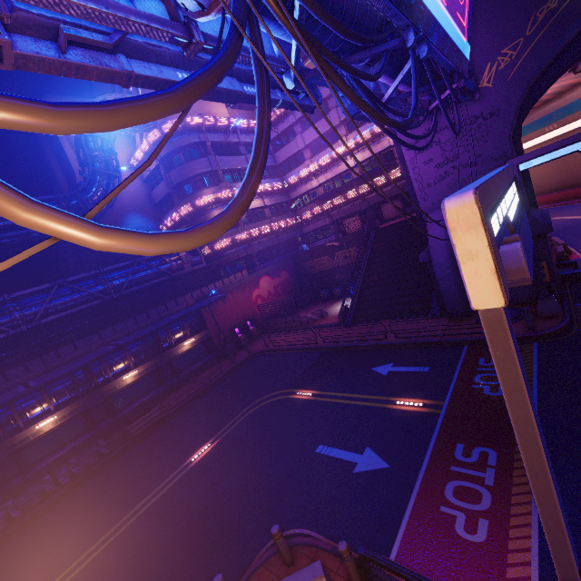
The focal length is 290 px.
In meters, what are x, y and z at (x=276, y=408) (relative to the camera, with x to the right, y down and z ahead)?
(-0.73, 6.15, 15.07)

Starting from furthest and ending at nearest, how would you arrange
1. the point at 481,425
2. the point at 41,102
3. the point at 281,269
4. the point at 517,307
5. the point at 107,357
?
the point at 281,269
the point at 107,357
the point at 517,307
the point at 481,425
the point at 41,102

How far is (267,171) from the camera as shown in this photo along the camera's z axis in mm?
36906

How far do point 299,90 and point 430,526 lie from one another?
10708 millimetres

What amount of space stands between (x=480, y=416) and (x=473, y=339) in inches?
207

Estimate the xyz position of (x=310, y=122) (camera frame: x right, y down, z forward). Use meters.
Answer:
(0.26, -2.23, 3.85)

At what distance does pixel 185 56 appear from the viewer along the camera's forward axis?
452cm

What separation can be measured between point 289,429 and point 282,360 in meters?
8.24

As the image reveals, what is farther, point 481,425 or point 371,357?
point 371,357

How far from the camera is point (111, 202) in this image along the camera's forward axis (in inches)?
955

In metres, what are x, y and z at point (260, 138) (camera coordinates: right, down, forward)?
(-0.37, -1.89, 3.61)

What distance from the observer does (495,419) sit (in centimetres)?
932

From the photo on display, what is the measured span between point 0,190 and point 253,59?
3.50 metres

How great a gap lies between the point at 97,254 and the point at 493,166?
33.1 metres

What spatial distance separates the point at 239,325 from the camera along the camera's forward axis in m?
28.1

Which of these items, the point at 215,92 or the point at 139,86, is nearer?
the point at 139,86

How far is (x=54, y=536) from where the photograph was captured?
12086 mm

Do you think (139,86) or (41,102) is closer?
(41,102)

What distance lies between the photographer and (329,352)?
19.4 metres

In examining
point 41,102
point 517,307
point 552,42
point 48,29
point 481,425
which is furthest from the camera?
point 517,307

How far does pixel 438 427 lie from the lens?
9.92 meters

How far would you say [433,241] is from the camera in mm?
16297

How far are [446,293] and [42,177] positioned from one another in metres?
51.5
